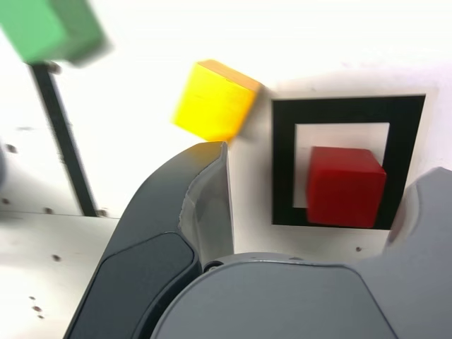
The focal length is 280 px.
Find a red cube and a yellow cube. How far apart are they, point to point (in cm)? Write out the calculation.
Red cube: at (345, 186), depth ~ 16.7 cm
Yellow cube: at (215, 101), depth ~ 16.2 cm
Difference across the image ~ 9.4 cm
Depth difference = 16.7 - 16.2 = 0.5 cm
Distance = sqrt(difference across the image**2 + depth difference**2) = sqrt(9.4**2 + 0.5**2) = 9.4 cm
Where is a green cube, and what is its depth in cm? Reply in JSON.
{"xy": [53, 29], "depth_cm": 16.2}
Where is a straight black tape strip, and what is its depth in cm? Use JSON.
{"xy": [64, 140], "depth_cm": 24.3}
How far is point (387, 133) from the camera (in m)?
0.189
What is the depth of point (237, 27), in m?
0.179
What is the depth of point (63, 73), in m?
0.216
